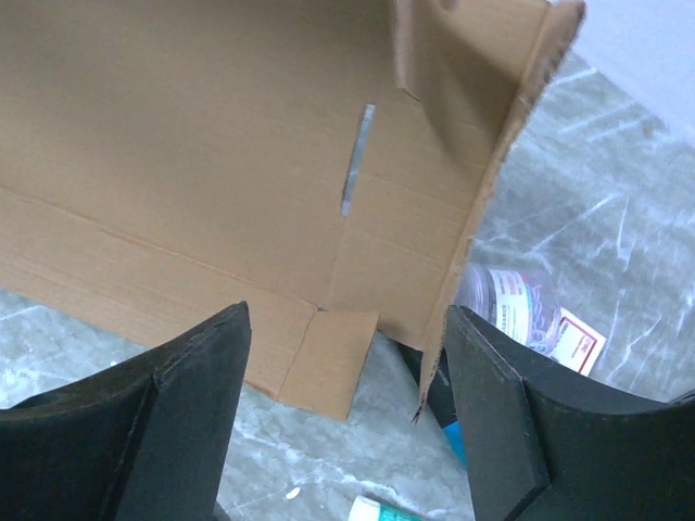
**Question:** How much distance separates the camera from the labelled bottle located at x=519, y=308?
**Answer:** About 26.3 cm.

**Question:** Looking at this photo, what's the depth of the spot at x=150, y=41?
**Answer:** About 24.3 cm.

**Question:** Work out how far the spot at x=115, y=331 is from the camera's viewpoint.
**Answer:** About 28.1 cm.

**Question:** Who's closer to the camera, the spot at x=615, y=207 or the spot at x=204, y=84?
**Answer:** The spot at x=204, y=84.

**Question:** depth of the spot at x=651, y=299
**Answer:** About 33.6 cm.

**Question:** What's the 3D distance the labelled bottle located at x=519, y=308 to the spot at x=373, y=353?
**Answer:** About 9.5 cm.

